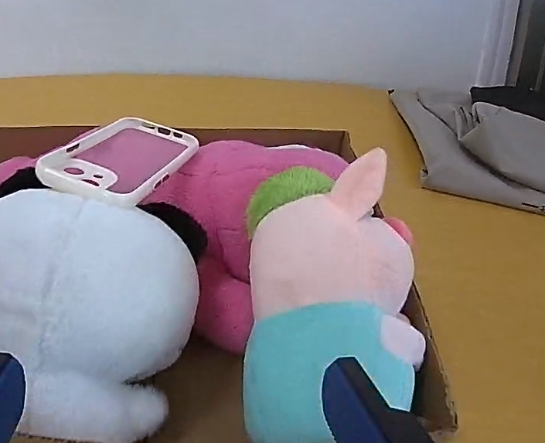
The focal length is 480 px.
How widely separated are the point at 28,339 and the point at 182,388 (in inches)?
5.13

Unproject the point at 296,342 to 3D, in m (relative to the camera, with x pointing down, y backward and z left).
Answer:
(0.062, -0.242, -0.014)

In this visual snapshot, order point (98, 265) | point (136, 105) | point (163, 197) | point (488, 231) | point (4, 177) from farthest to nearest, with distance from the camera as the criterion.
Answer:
point (136, 105) > point (488, 231) > point (4, 177) > point (163, 197) > point (98, 265)

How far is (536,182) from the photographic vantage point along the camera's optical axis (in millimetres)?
598

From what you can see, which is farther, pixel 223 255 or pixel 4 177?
pixel 4 177

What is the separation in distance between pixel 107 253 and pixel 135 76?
732mm

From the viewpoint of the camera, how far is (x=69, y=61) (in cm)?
85.9

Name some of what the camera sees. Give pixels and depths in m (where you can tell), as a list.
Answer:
- grey cloth bag (502, 151): 0.613 m
- big pink plush (247, 190)
- white-rimmed phone case (120, 163): 0.343 m
- pig plush (325, 283): 0.254 m
- white plush (69, 283): 0.224 m

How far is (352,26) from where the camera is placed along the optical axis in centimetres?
86.8

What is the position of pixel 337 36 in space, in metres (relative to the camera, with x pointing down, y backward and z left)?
(-0.356, -0.877, -0.138)

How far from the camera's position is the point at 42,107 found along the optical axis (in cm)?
72.2

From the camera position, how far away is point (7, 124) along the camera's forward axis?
660 millimetres

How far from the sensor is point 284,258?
267 mm

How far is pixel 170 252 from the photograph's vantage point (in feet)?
0.912

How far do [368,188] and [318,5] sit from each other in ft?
2.240

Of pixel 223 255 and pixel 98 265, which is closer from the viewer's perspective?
pixel 98 265

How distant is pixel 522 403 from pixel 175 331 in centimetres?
28.9

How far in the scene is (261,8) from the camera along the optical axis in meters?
0.836
